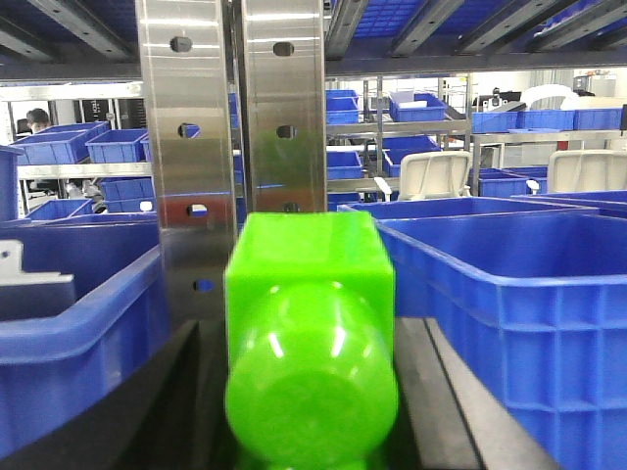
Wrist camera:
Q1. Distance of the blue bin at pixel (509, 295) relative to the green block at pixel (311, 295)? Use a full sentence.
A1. The green block at pixel (311, 295) and the blue bin at pixel (509, 295) sit about 21.7 centimeters from each other.

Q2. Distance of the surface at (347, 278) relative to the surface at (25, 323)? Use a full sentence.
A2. The surface at (25, 323) and the surface at (347, 278) sit about 18.0 centimeters from each other.

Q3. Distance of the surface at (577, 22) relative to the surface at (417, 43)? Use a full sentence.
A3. The surface at (417, 43) and the surface at (577, 22) sit about 28.1 centimeters from each other.

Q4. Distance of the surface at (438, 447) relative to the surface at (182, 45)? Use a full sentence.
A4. The surface at (182, 45) and the surface at (438, 447) sit about 24.2 centimeters from each other.

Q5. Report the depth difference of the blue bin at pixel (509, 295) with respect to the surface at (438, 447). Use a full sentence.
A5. The blue bin at pixel (509, 295) is more remote from the camera than the surface at (438, 447) by 19.8 centimeters.

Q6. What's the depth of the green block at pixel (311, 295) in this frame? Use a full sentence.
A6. The green block at pixel (311, 295) is at a depth of 8.9 centimeters.

